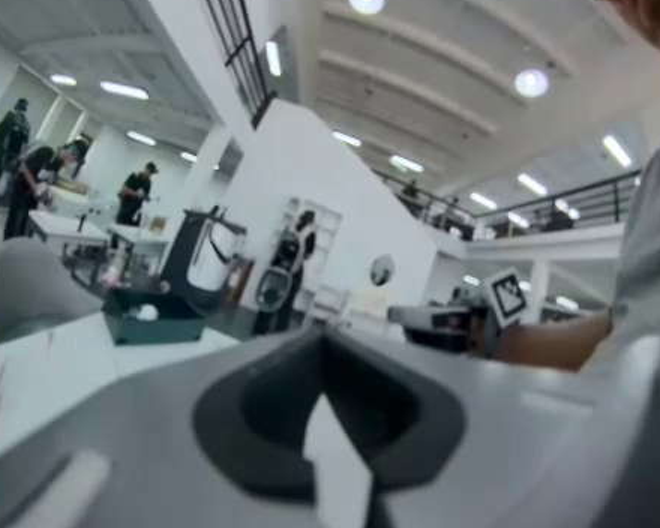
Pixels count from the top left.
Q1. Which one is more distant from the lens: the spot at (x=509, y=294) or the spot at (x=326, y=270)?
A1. The spot at (x=326, y=270).

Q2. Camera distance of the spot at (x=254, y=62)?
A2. 2.60 m.

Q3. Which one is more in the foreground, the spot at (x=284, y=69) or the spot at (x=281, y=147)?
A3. The spot at (x=281, y=147).

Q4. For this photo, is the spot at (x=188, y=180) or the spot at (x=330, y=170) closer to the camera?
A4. The spot at (x=188, y=180).

